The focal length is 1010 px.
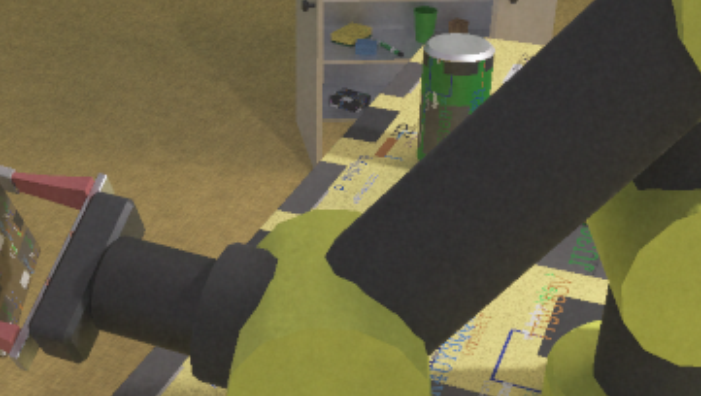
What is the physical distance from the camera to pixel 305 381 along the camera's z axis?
515mm

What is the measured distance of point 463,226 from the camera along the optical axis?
0.522 meters

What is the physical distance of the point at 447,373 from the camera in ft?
2.373

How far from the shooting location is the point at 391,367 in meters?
0.510
